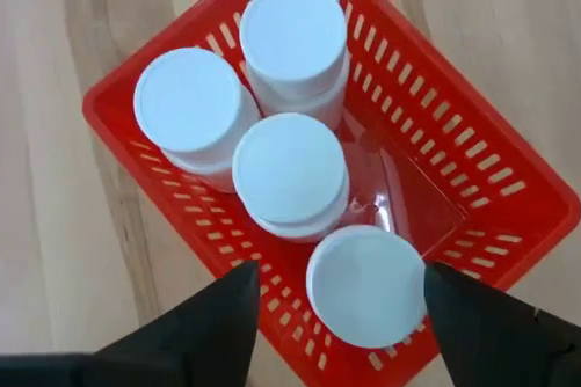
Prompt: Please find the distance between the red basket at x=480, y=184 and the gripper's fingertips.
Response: Approximately 3.4 in

